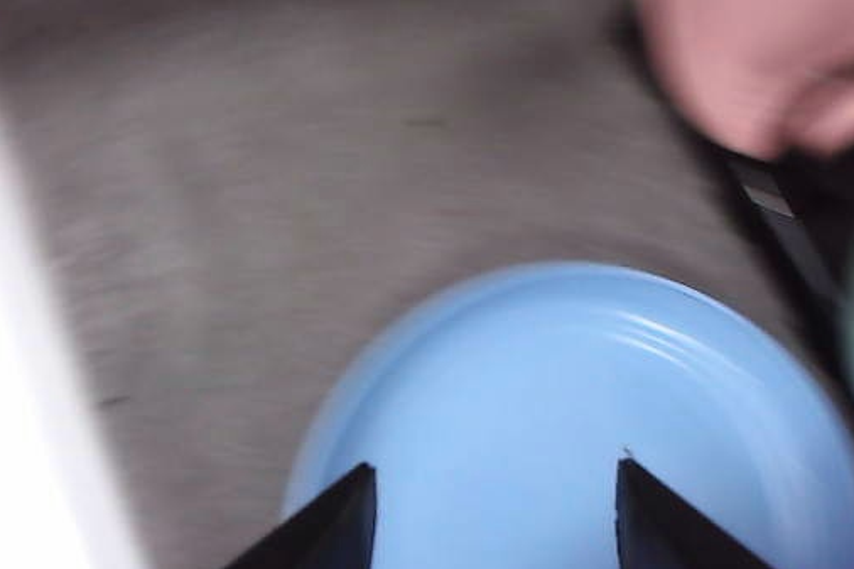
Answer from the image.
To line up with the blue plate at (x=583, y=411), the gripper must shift right.
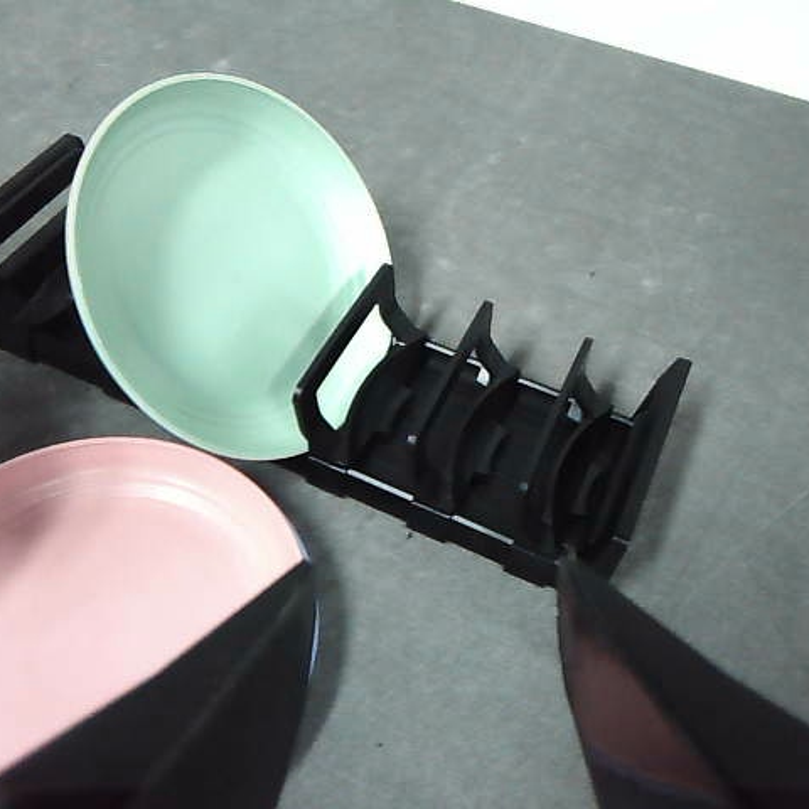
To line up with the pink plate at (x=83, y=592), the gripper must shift left.
